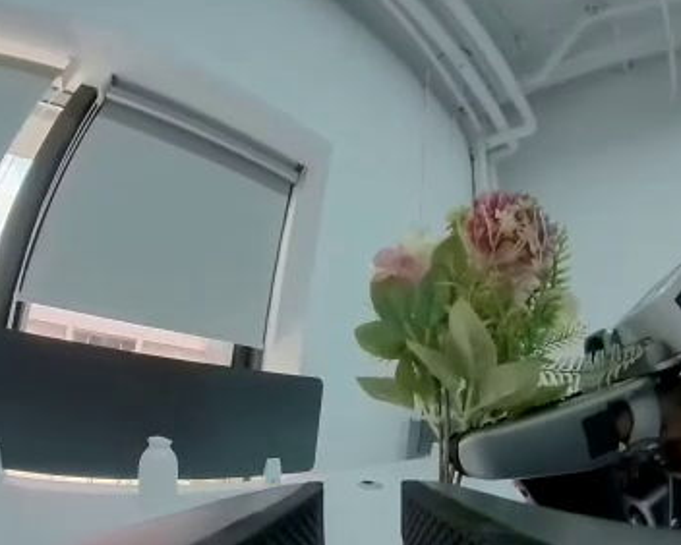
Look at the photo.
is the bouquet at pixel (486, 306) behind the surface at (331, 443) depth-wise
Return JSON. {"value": false}
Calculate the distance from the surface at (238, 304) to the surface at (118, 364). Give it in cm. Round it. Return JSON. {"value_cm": 46}
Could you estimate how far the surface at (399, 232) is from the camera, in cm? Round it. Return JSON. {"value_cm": 114}
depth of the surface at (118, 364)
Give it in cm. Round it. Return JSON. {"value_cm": 42}
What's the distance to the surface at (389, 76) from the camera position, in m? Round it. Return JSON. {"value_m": 1.39}
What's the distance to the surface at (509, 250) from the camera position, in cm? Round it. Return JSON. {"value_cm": 14}
